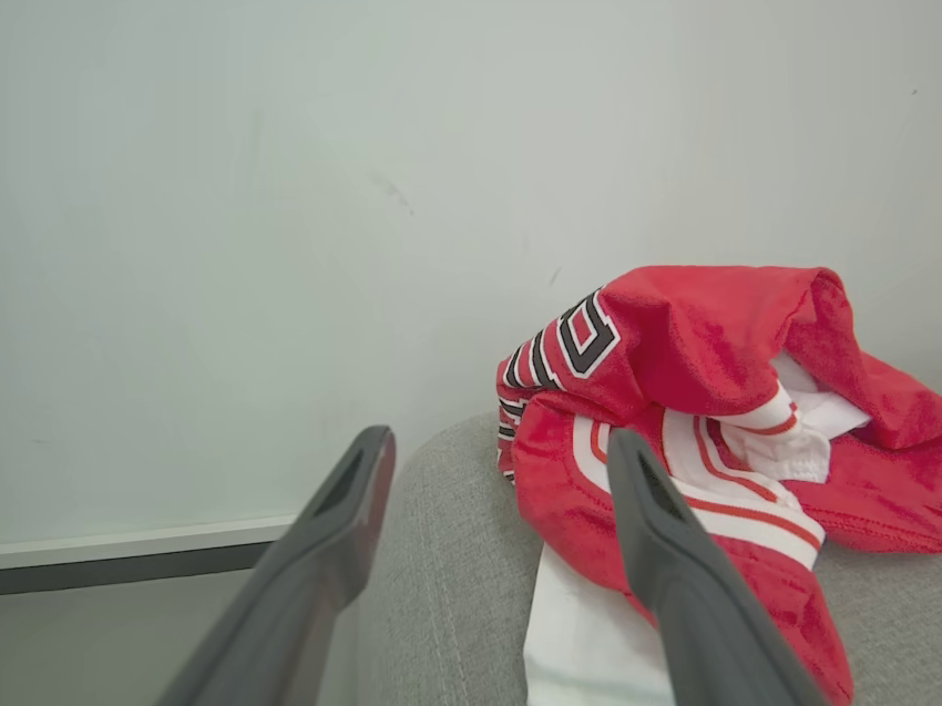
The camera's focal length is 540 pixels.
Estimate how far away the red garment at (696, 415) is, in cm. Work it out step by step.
Real span: about 14.6 cm
Opposite edges: (565, 313), (869, 550)
Span in pixels = sqrt((869 - 565)^2 + (550 - 313)^2) = 385 px
Distance from the camera = focal length * real span / span in pixels = 540 * 14.6 / 385 = 20.5 cm
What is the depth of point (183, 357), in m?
0.504
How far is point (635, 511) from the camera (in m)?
0.088
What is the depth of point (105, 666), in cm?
52.4
